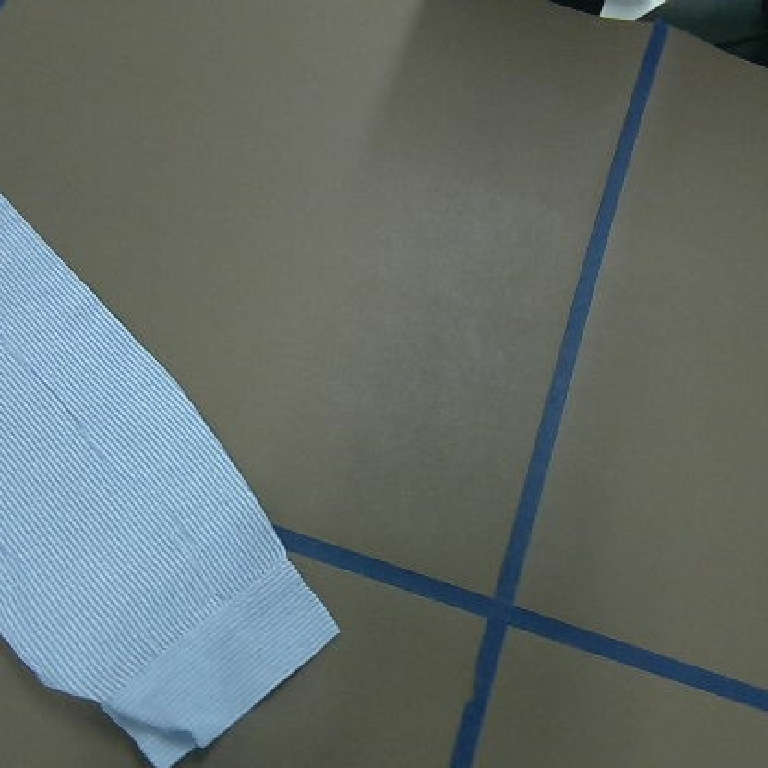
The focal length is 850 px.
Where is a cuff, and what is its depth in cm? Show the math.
Pixel: (274, 626)
Endpoints: (134, 740), (312, 592)
Size in the image = sqrt((312 - 134)^2 + (740 - 592)^2) = 231 px
Actual size: about 10.2 cm
Distance = focal length * actual size / size in the image = 850 * 10.2 / 231 = 37.5 cm
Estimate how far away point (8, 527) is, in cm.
41.0
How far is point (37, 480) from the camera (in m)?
0.420
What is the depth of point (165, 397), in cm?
43.9
